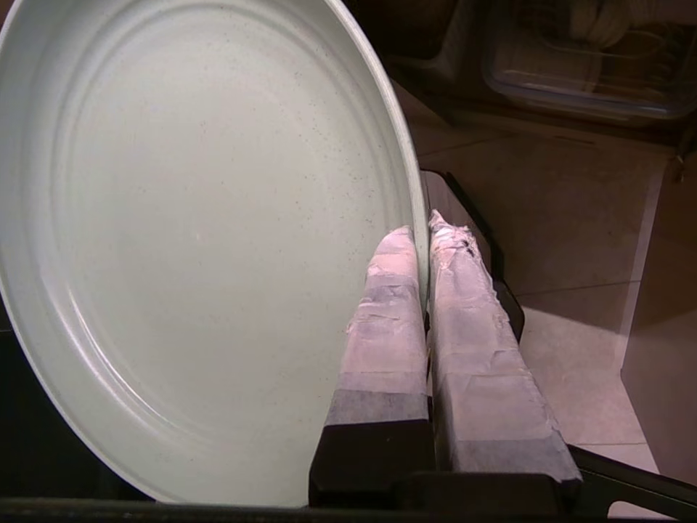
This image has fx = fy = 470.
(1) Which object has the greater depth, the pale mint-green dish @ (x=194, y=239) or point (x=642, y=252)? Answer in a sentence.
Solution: Point (x=642, y=252) is the more distant one.
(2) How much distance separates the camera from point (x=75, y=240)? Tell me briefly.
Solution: 209 mm from the camera.
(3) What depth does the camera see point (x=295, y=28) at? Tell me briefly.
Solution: Around 148 mm.
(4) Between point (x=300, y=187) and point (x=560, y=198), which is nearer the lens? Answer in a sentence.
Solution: Pretty sure it's point (x=300, y=187).
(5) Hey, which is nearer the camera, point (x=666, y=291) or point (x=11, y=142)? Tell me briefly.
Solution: Should be point (x=11, y=142).
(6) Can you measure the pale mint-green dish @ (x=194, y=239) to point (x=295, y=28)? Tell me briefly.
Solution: 87 mm or so.
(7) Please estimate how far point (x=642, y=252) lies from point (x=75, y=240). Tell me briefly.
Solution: Just about 898 mm.
